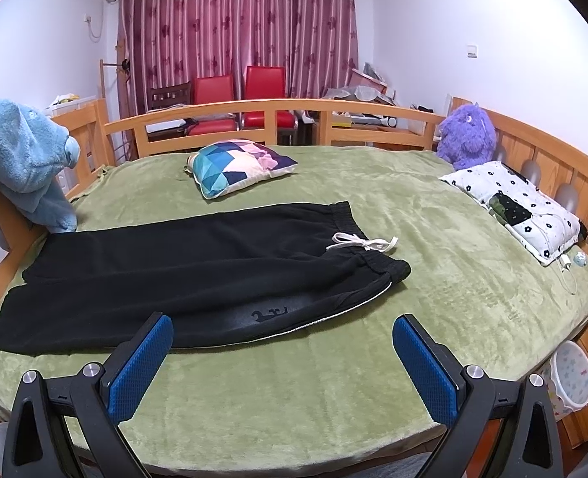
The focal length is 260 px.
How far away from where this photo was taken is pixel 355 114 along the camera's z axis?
1.977m

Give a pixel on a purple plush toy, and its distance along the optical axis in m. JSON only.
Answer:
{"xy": [466, 135], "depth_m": 1.037}

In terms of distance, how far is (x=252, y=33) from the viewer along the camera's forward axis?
71.76 inches

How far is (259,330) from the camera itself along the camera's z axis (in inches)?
14.87

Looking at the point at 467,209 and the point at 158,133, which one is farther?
the point at 158,133

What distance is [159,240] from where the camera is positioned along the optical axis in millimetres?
583

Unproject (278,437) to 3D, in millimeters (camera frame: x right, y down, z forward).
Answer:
(-17, 253, 258)

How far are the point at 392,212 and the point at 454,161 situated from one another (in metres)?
0.821

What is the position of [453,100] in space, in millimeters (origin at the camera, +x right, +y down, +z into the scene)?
(997, -851, 1210)

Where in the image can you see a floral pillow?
[517,211]

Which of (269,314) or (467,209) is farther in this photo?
(467,209)

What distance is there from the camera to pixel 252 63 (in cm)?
199.4

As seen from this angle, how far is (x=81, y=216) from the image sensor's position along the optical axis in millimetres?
696

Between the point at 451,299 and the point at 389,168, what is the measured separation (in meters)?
0.787

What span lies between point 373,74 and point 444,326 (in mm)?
2294

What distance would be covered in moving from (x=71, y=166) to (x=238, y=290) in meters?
0.646

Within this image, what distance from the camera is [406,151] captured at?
1308mm

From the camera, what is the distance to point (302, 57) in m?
2.063

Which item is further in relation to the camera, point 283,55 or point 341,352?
point 283,55
